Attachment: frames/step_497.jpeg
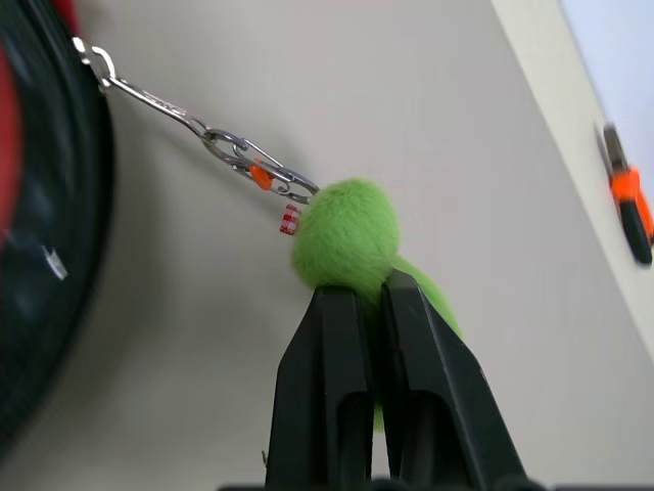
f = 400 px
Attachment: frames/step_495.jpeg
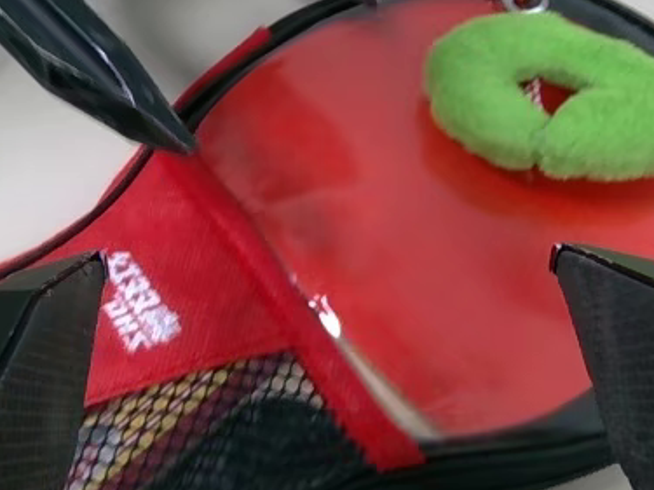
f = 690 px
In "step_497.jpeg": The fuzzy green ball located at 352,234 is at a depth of 3.3 inches.
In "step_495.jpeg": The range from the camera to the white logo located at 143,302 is 7.4 inches.
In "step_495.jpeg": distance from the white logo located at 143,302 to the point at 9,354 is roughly 4.8 inches
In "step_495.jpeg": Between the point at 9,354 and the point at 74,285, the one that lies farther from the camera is the point at 74,285.
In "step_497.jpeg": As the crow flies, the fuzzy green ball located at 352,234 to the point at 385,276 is 0.4 inches.
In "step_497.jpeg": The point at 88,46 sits 3.9 inches from the camera.
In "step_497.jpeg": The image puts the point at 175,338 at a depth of 4.1 inches.
